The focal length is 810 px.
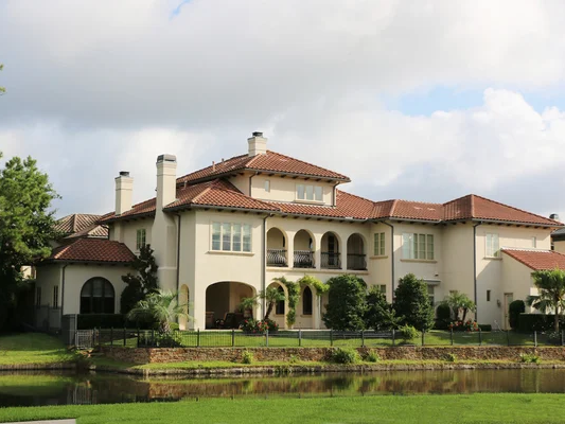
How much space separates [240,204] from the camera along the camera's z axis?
140 ft

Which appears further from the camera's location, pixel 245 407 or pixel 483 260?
pixel 483 260

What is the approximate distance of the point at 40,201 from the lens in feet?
145

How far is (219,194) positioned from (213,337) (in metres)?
9.39

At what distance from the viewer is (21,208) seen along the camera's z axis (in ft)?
129

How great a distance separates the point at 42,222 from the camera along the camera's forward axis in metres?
44.8

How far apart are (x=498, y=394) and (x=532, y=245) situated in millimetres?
28707

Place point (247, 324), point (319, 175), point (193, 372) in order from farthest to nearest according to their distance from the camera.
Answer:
point (319, 175) → point (247, 324) → point (193, 372)

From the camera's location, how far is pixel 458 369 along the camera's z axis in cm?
3741

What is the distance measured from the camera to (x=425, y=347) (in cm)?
3890

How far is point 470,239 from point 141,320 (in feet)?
67.2

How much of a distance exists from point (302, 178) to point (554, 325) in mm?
16327

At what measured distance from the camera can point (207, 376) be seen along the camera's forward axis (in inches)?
1278

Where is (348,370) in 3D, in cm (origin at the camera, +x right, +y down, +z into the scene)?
(288, 694, 3560)

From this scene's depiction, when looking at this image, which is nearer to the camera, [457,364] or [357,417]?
[357,417]

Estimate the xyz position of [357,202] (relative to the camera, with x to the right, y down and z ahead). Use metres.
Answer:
(4.75, -0.57, 51.26)

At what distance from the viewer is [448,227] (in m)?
50.0

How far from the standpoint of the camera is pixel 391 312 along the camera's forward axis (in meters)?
42.1

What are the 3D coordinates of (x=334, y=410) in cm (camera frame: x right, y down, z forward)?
(133, 507, 2074)

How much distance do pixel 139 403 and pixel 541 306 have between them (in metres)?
27.8

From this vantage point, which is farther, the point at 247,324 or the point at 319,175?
the point at 319,175

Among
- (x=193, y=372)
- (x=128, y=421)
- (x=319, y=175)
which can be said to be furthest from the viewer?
(x=319, y=175)

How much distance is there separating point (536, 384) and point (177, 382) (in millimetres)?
13182
